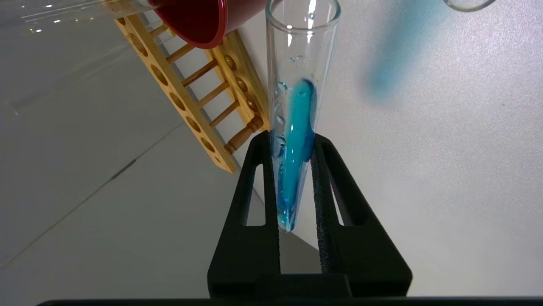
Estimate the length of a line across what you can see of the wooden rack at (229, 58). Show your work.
True size ≈ 9.3 cm
Edge pixels: (169, 99), (244, 47)
Size in the image = √((244 − 169)² + (99 − 47)²) = 91 px
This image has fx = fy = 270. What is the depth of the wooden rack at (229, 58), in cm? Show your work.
Distance = focal length × true size ÷ size in the image = 270 × 9.3 ÷ 91 = 27.6 cm
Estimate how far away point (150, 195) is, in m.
0.504
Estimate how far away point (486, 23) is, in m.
0.130
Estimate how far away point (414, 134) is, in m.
0.207
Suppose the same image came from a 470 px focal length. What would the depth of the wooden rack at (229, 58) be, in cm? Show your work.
Distance = focal length × true size ÷ size in the image = 470 × 9.3 ÷ 91 = 48.0 cm
